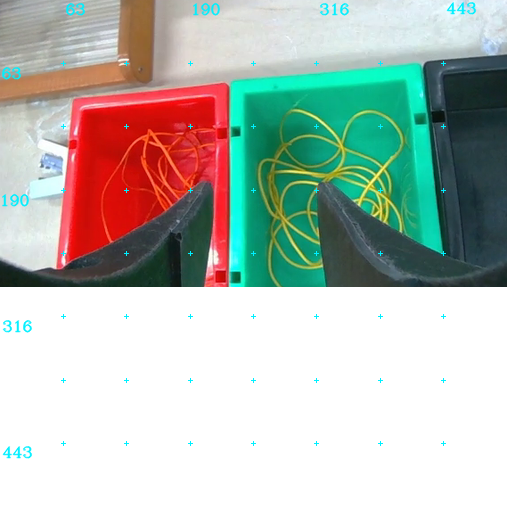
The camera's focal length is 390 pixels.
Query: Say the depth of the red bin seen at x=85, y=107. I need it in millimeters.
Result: 281
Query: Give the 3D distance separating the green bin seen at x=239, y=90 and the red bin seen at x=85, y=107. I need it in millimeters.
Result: 115
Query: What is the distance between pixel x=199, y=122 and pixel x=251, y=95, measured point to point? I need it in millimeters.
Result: 57
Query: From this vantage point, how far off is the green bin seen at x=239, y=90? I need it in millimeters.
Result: 252
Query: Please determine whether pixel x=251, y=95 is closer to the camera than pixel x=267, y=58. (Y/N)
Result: Y
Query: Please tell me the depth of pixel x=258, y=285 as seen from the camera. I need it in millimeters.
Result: 247
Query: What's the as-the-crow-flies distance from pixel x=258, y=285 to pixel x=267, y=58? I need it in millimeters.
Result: 191
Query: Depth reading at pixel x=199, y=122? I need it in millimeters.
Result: 292
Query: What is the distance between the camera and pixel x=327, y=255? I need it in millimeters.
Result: 123
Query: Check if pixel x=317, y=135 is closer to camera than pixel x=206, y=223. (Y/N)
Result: N
